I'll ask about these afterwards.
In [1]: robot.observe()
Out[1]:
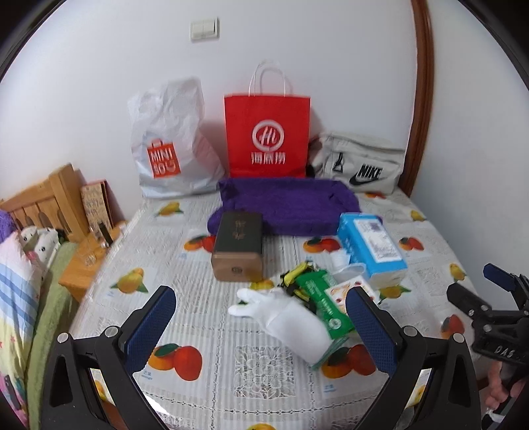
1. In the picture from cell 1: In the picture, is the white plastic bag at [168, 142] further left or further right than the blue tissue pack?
left
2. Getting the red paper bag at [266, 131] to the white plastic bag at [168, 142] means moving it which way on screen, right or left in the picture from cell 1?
left
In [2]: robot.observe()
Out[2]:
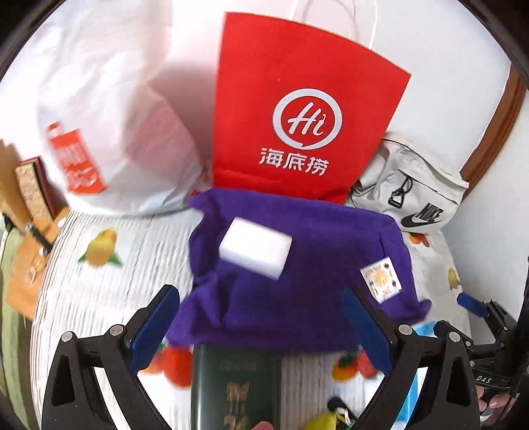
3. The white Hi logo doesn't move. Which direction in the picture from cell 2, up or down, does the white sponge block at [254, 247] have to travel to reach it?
up
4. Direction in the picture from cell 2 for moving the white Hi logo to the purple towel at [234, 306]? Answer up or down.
down
